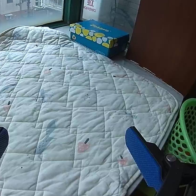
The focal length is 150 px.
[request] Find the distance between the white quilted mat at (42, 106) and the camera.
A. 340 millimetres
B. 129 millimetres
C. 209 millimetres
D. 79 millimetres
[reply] A
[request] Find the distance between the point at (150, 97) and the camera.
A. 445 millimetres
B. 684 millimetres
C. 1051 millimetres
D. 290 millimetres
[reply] A
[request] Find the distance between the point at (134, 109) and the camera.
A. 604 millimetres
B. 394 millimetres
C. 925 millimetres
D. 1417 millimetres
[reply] B
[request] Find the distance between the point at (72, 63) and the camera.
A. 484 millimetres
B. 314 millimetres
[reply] A
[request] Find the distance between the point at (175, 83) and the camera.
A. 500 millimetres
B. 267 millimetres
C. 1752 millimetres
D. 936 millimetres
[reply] A
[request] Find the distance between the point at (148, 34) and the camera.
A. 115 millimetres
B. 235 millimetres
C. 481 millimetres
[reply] C
